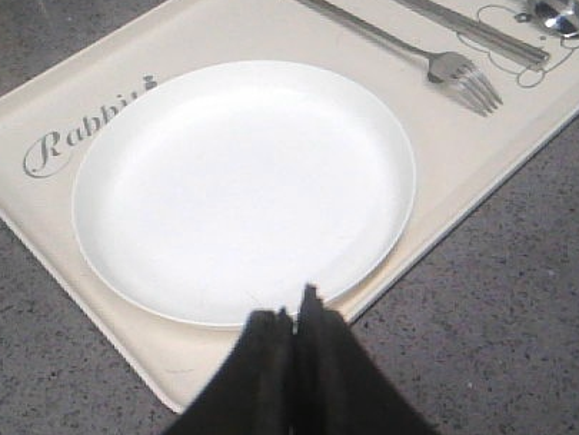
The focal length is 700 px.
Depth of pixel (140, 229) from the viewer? 37.9 cm
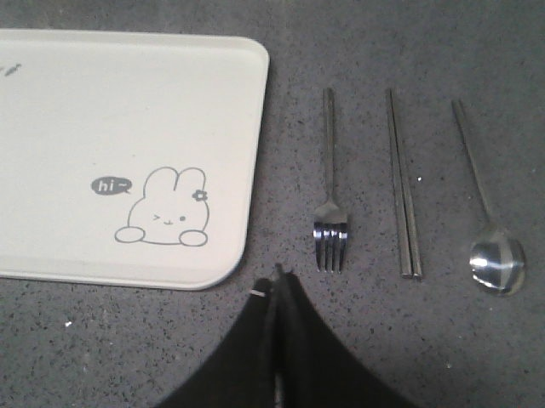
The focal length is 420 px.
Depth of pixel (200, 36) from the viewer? 42.2 cm
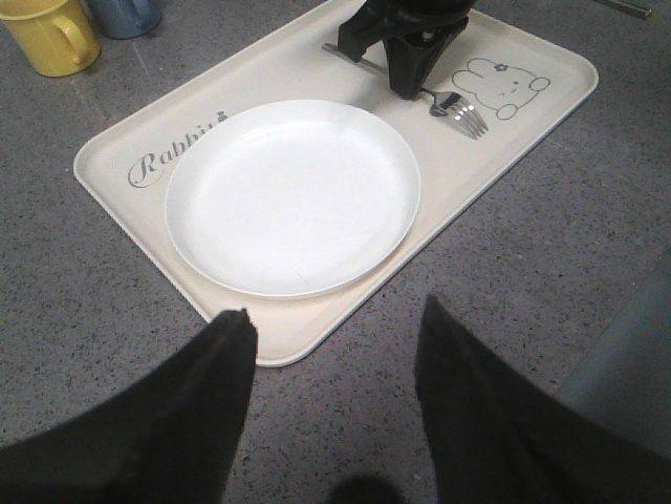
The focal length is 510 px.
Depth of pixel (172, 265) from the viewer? 35.7 cm
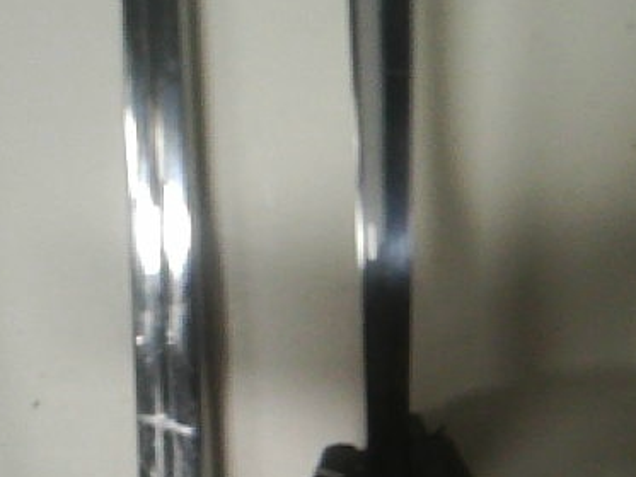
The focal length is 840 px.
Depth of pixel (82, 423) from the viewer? 14.6 cm
